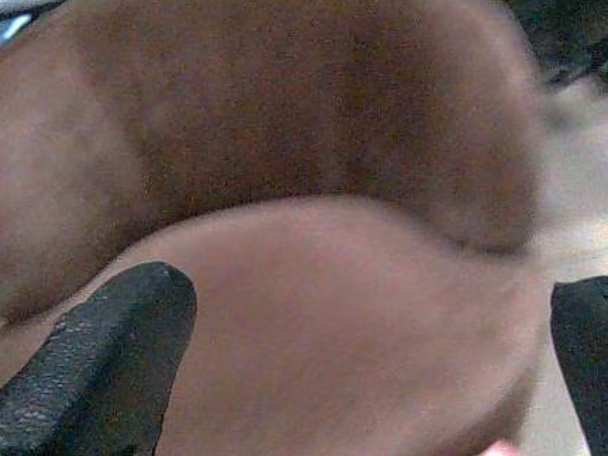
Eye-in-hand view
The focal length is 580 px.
Prompt: Check the photo: how much farther is the surface at (218, 113) than the surface at (452, 197) in m?
Response: 0.153 meters

Prompt: From the camera, how far is the surface at (510, 275) in m?
Response: 0.672 meters

Prompt: Along the viewing direction, how far away is the surface at (455, 370) in m?
Response: 0.565 meters

Prompt: Report the depth value at the surface at (127, 78). Use m.
Response: 0.830 meters

Prompt: how far is the surface at (138, 103) from the surface at (455, 370) in real life
Use m.
Response: 0.572 meters

Prompt: Find the depth of the surface at (238, 149). Use m.
Response: 0.856 meters

